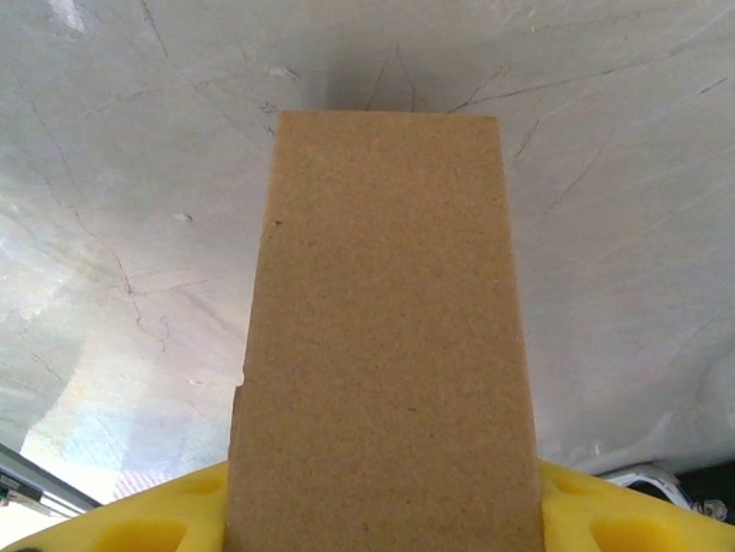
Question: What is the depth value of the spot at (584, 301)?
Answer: Roughly 17.6 centimeters.

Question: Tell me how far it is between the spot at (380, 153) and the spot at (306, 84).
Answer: Best guess: 2.9 centimeters.

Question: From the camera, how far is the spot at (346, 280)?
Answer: 8.4 centimeters or so.

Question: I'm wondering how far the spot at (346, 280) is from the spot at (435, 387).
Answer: 2.1 centimeters

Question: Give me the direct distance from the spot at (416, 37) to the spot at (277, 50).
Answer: Around 2.6 centimeters, point to point.

